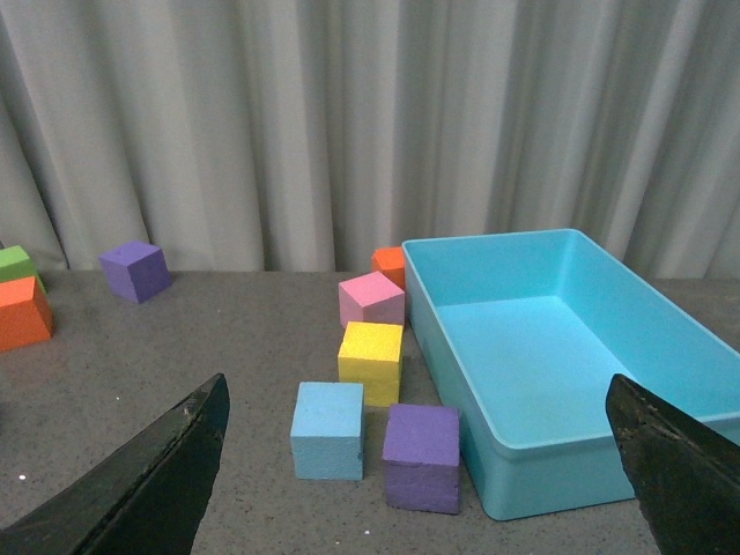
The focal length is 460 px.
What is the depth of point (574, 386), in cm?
48.1
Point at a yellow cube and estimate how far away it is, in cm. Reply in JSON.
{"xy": [371, 359], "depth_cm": 42.8}
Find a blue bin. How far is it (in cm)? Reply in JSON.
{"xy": [527, 320], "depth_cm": 58.3}
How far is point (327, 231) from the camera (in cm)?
68.5
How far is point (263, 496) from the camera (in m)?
0.376
